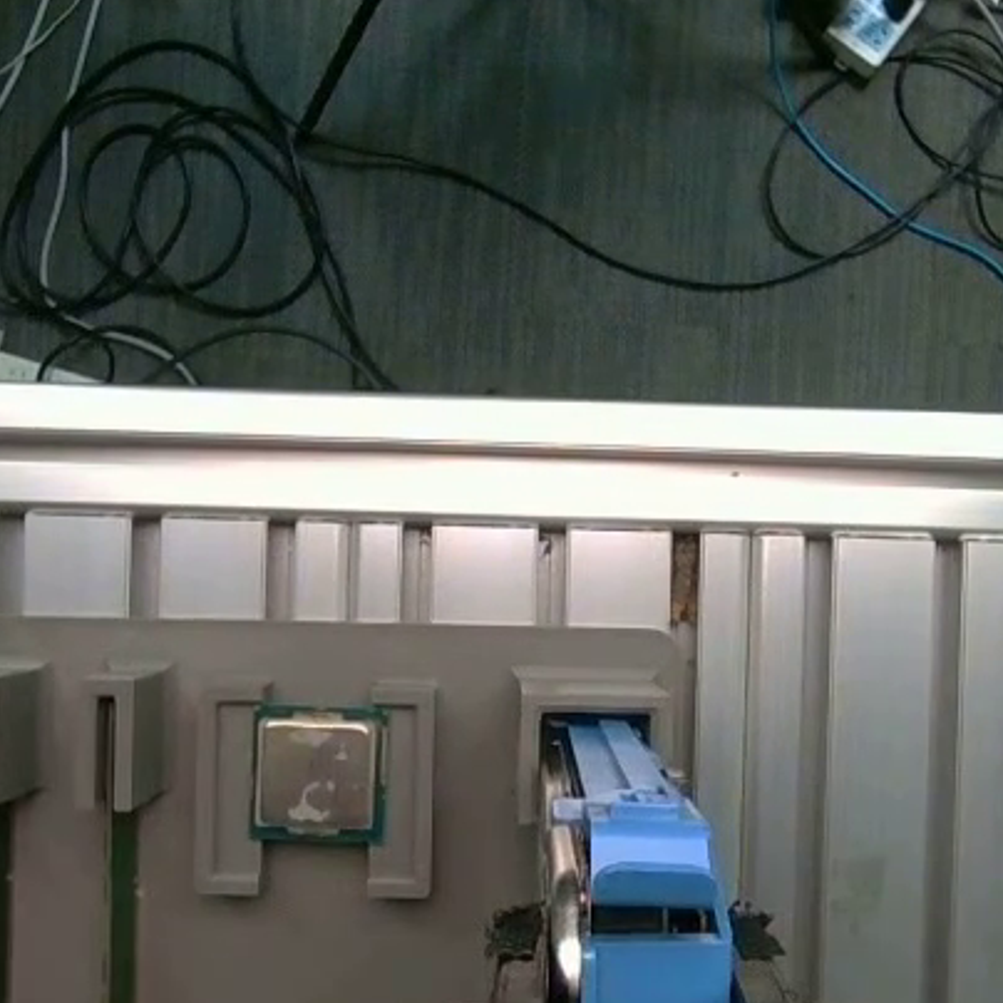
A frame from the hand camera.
0.6in: is the processor chip wider than that? Yes.
What is the depth value of the processor chip? The camera is 10.5in from the processor chip.
